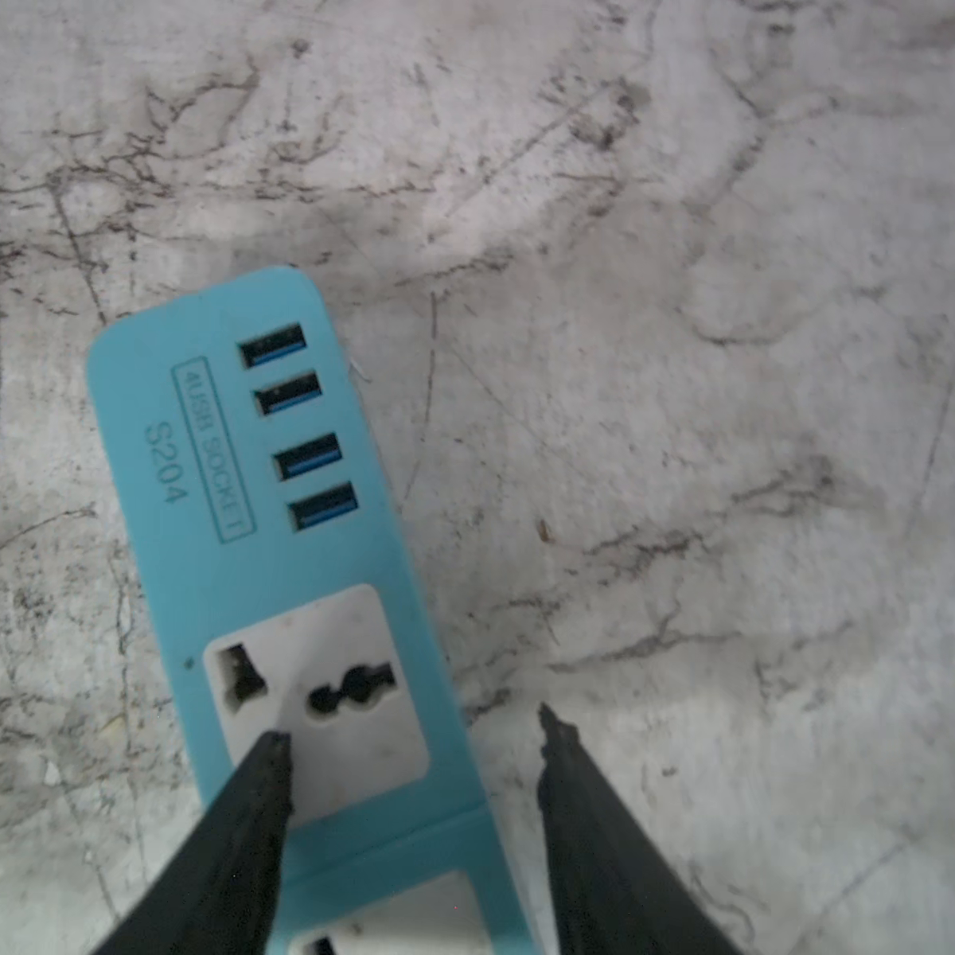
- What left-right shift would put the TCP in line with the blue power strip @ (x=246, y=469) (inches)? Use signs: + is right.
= -1.4
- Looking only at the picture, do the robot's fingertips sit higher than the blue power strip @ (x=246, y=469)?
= no
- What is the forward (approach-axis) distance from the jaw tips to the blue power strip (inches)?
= 0.9
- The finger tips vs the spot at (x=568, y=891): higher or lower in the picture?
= higher
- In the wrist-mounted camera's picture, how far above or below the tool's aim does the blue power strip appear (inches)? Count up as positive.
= +1.7
